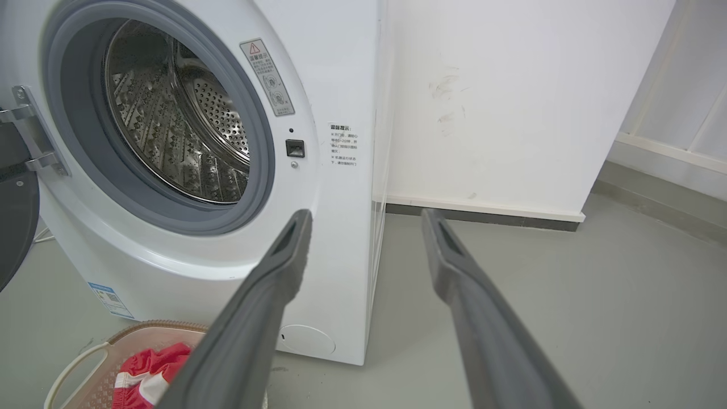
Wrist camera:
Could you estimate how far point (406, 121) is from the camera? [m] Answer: 0.884 m
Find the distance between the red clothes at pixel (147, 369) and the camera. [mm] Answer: 424 mm
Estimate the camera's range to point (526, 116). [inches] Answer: 31.7 in
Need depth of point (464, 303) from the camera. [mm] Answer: 75 mm
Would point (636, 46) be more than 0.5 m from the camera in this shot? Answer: yes
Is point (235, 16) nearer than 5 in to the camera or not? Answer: no
